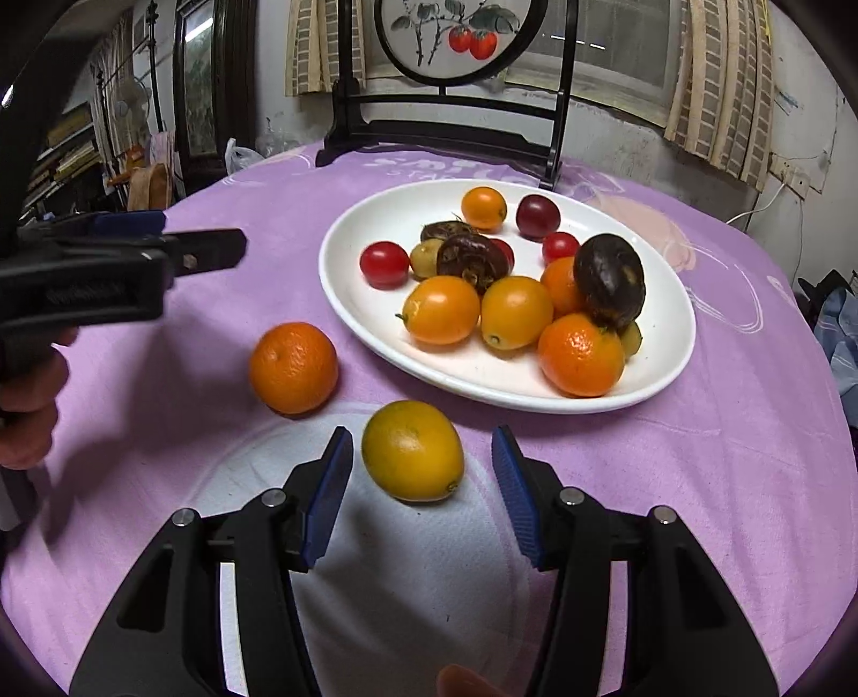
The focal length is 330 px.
**Question:** How far does the round orange lie from the point of view of this shot (millimeters)?
**Answer:** Estimated at 136 millimetres.

**Question:** I'd like the distance from the camera to the white plate. Use millimeters.
**Answer:** 164 millimetres from the camera.

**Question:** How wide must the gripper open to fit around the yellow-orange fruit (millimeters)?
**Answer:** Close to 38 millimetres.

**Question:** What's the depth to the yellow-orange fruit (millimeters)?
**Answer:** That's 109 millimetres.

